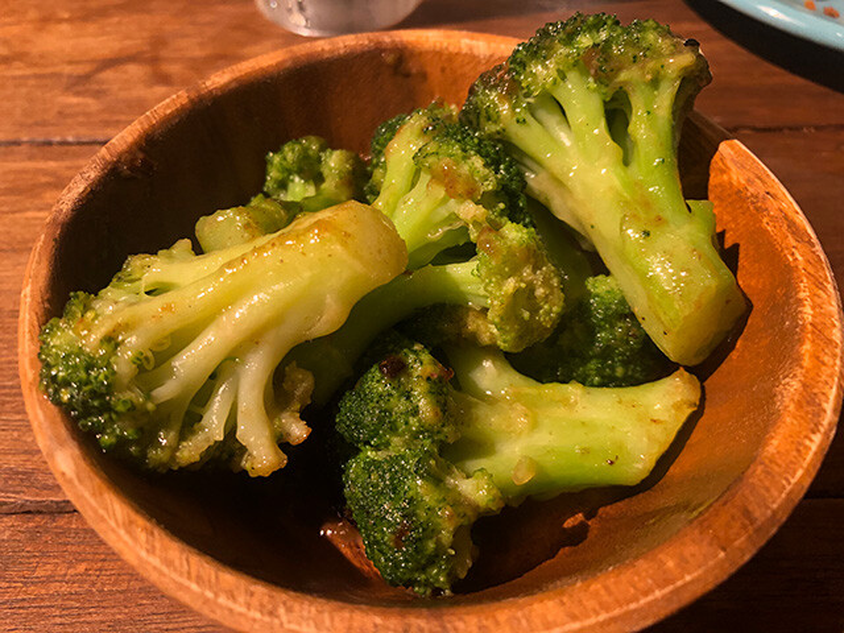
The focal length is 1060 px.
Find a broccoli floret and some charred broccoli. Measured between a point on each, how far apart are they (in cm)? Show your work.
Broccoli floret: pixel (214, 342), depth ≈ 16.6 cm
Charred broccoli: pixel (484, 450), depth ≈ 17.8 cm
Offset in the image plane ≈ 4.7 cm
Depth offset = 17.8 - 16.6 = 1.2 cm
Total distance = √(offset in the image plane² + depth offset²) = √(4.7² + 1.2²) = 4.9 cm
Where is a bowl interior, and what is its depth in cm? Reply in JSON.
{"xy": [297, 513], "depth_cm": 18.8}
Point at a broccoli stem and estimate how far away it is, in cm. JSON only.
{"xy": [633, 210], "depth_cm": 18.2}
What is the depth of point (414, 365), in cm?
17.2
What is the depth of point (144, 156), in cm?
19.5
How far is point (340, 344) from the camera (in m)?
0.18
